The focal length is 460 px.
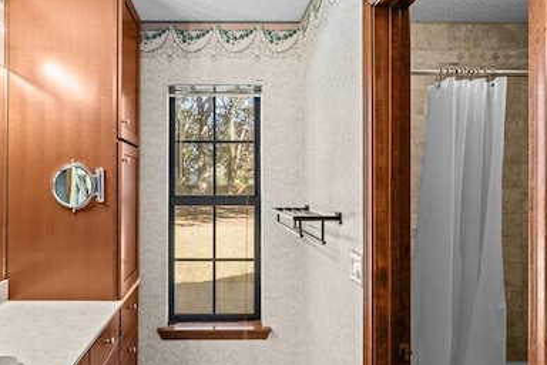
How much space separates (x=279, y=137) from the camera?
283 centimetres

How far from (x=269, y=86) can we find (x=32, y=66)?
1352 millimetres

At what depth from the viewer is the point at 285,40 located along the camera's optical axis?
9.29ft

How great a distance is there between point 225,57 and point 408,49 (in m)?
1.44

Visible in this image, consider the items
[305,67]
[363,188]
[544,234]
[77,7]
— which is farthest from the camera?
[305,67]

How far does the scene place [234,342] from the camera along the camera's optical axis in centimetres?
278

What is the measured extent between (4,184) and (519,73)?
254 centimetres

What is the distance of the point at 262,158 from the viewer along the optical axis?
2.82 m

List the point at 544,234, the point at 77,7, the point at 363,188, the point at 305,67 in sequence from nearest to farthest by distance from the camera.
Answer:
the point at 544,234, the point at 363,188, the point at 77,7, the point at 305,67

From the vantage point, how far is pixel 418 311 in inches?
87.6

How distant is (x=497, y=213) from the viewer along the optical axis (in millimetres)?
2305

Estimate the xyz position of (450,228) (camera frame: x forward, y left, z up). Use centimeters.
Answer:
(225, -81, -22)

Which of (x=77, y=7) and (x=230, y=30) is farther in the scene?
(x=230, y=30)

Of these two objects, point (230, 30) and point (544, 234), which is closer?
point (544, 234)

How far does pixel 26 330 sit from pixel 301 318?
161 cm

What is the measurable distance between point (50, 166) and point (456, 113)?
6.45 feet

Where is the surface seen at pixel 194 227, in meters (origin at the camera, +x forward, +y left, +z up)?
(2.85, 0.51, -0.28)

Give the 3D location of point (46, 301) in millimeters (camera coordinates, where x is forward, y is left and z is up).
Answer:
(2110, 1114, -583)

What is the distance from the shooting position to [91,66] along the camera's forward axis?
7.10 ft

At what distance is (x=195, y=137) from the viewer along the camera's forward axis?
286 centimetres

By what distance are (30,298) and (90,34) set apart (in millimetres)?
1333

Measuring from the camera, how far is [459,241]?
2.30m

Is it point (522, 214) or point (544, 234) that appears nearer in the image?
point (544, 234)
